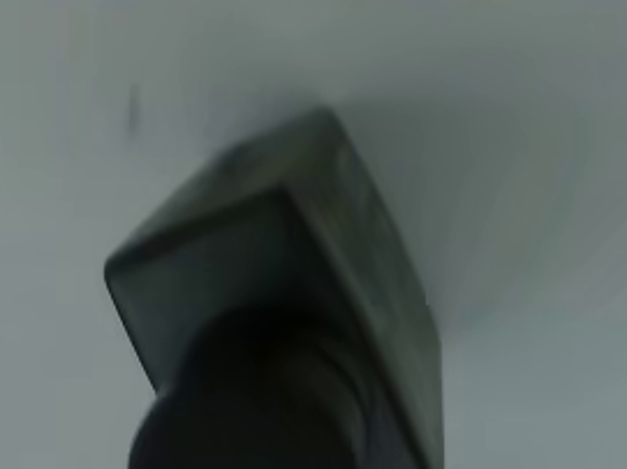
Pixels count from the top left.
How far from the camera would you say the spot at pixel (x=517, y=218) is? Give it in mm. About 319 mm.
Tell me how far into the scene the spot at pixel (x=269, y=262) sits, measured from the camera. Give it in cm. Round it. About 22 cm.
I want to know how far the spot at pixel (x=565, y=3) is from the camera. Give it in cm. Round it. About 31 cm.
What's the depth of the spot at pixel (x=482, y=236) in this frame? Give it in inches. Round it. About 13 in.
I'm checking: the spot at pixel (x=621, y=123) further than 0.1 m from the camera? Yes.
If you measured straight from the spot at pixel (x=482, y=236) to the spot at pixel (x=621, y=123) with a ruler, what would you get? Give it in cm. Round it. About 4 cm.
